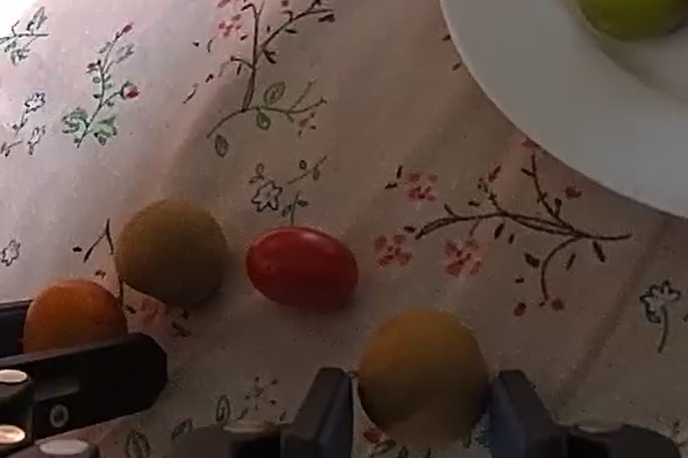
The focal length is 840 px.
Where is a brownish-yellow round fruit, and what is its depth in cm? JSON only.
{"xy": [423, 377], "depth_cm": 14.2}
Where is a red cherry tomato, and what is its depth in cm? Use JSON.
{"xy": [301, 267], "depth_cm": 19.3}
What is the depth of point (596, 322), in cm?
17.5
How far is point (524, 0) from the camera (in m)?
0.22
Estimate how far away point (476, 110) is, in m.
0.22
